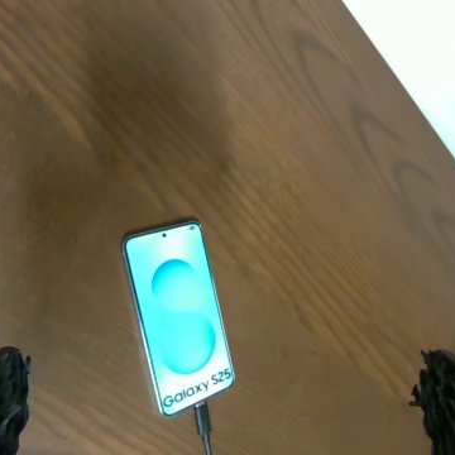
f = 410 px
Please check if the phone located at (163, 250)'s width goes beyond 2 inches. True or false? True.
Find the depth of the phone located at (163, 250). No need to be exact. 13 inches.
